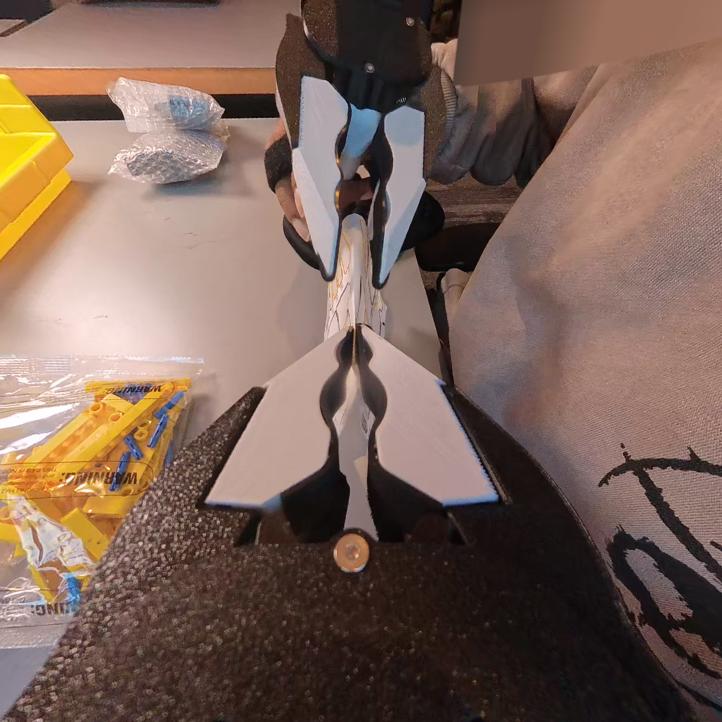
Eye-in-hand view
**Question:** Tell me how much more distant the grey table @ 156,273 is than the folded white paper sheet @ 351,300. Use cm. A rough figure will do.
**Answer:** 16 cm

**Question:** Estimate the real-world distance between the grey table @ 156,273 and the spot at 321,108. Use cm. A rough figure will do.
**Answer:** 26 cm

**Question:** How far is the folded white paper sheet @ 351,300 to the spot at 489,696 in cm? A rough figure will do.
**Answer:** 14 cm

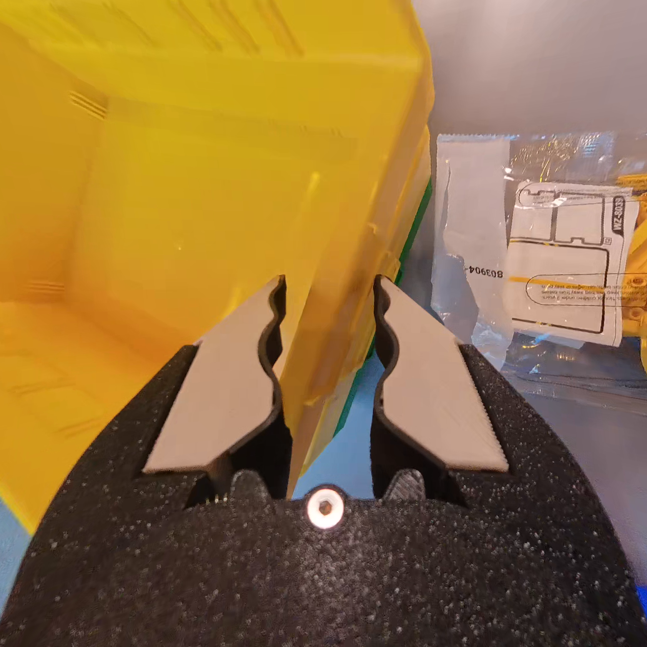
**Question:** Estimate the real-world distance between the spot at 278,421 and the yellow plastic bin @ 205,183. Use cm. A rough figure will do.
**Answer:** 21 cm

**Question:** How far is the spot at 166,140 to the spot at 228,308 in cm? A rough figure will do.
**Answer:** 14 cm

